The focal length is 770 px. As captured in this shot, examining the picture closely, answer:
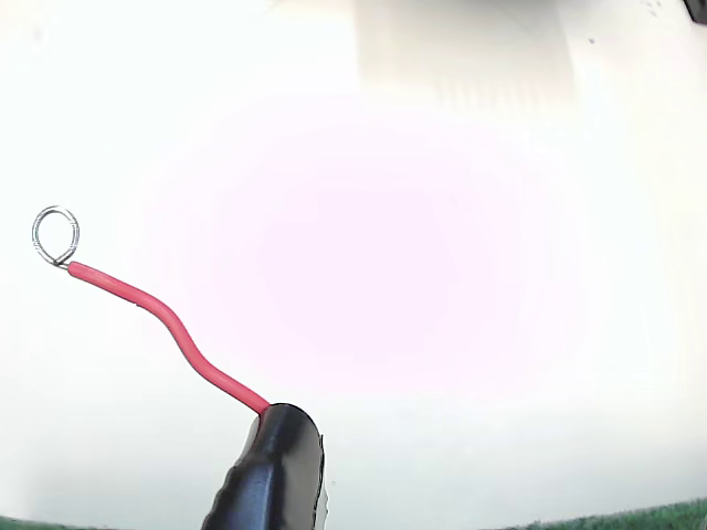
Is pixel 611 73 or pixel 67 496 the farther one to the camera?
pixel 611 73

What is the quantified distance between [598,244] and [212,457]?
155 mm

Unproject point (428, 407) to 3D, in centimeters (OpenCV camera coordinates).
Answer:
(1.7, 4.4, 23.9)

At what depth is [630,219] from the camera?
27.5cm

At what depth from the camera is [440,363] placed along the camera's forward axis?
24.6cm

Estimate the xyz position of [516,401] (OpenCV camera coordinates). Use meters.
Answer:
(0.046, 0.043, 0.242)

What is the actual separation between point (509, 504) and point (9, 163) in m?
0.224

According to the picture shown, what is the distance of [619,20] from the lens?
0.322 metres

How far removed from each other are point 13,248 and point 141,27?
0.114m

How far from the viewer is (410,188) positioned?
27.3cm

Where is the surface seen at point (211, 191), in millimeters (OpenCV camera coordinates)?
(-58, -27, 267)

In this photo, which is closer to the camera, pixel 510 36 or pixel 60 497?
pixel 60 497

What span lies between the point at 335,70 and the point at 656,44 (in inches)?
5.96

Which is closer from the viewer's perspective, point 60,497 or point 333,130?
point 60,497

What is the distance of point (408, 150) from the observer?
11.03 inches

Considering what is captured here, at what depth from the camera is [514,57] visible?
0.305 m

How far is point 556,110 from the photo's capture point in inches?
11.59

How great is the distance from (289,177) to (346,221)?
2.7cm

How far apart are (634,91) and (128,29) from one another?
221 millimetres

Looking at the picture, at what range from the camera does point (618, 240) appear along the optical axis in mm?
271

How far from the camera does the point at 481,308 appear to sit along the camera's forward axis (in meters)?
0.255
